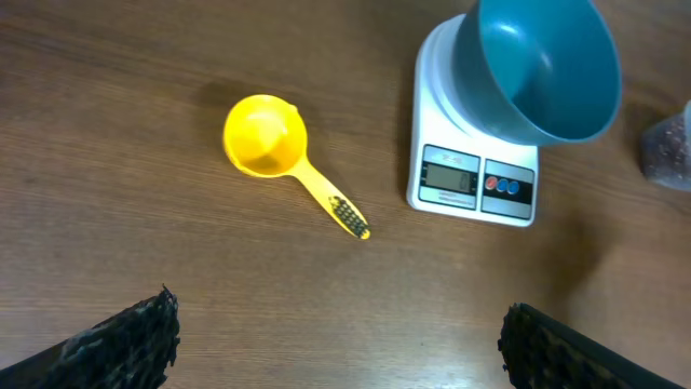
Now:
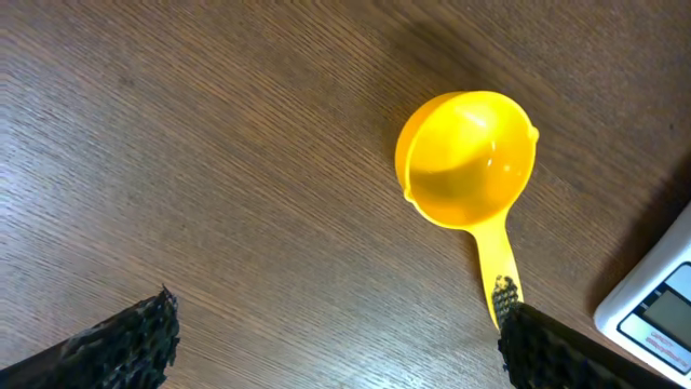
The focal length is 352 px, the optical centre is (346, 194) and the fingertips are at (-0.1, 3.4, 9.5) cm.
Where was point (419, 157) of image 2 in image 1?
[242, 151]
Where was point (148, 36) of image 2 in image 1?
[36, 148]
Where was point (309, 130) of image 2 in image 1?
[168, 164]
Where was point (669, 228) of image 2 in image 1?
[411, 132]
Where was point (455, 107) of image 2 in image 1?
[244, 115]
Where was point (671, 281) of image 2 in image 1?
[426, 158]
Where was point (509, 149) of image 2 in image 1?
[289, 123]
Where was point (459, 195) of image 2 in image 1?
[279, 162]
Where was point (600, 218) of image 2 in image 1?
[375, 145]
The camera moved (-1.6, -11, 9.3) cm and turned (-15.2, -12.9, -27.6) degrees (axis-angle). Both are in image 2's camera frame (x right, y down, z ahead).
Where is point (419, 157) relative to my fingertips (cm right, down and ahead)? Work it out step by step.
In image 1: (242, 151)
Lens distortion: small
Corrected for the turn = (242, 151) rotated by (15.2, 12.9, 27.6) degrees = (372, 29)
Disparity in y = 29 − 157 = -128 px
Pixels from centre = 29 − 194 = -165 px
Depth = (focal length × move down − pixels from centre × move ahead) / disparity = (352 × (-11) − (-165) × 9.3) / (-128) = (-3872 − (-1534.5)) / (-128) = -2337.5 / (-128) = 18.3 cm
Right of the camera = (x − centre x) × depth / focal length = (419 − 346) × 18.3 / 352 = 3.8 cm
Down from the camera = (y − centre y) × depth / focal length = (157 − 194) × 18.3 / 352 = -1.9 cm
Offset = (right, down, depth) − fingertips = (3.8, -1.9, 18.3) − (-0.1, 3.4, 9.5) = (3.9, -5.3, 8.8) cm
Is that point where the fingertips would close? no
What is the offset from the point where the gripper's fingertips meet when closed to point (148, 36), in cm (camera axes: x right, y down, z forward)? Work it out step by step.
In image 1: (36, 148)
Lens distortion: small
Corrected for the turn = (36, 148) rotated by (15.2, 12.9, 27.6) degrees = (200, -56)
Disparity in y = -56 − 36 = -92 px
Pixels from centre = -56 − 194 = -250 px
Depth = (focal length × move down − pixels from centre × move ahead) / disparity = (352 × (-11) − (-250) × 9.3) / (-92) = (-3872 − (-2325)) / (-92) = -1547 / (-92) = 16.8 cm
Right of the camera ≈ -9.6 cm
Down from the camera ≈ -7.7 cm
Offset = (right, down, depth) − fingertips = (-9.6, -7.7, 16.8) − (-0.1, 3.4, 9.5) = (-9.5, -11.1, 7.3) cm
Is that point where the fingertips would close? no
